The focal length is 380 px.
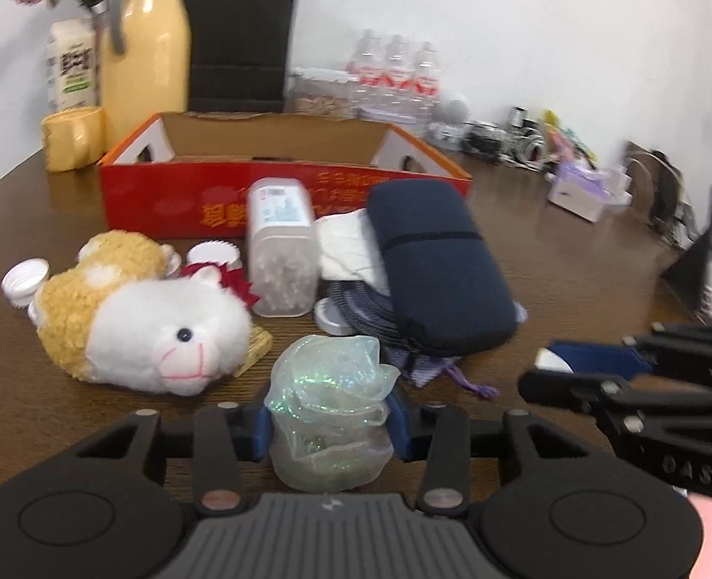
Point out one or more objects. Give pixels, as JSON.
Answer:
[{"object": "brown table", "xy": [5, 387]}]

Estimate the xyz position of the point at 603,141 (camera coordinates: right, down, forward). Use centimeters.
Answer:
(77.6, -46.0, 93.3)

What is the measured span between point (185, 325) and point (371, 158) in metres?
0.45

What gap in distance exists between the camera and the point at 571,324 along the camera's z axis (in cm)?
30.2

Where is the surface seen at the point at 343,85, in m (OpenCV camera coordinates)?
(-0.018, -0.358, 0.600)

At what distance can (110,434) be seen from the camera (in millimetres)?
75

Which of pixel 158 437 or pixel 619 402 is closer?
pixel 158 437

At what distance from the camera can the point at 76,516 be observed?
4.2cm

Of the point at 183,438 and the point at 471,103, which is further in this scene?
the point at 471,103

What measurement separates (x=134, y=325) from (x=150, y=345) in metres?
0.01

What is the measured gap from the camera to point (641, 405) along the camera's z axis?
0.11 m

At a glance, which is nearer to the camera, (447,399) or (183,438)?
(183,438)

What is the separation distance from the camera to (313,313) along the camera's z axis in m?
0.25

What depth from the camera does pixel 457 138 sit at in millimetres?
804

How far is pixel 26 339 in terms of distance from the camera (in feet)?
0.58

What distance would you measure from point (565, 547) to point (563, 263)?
42.9cm

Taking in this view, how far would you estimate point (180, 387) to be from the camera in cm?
14.0

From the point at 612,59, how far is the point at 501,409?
3.775ft
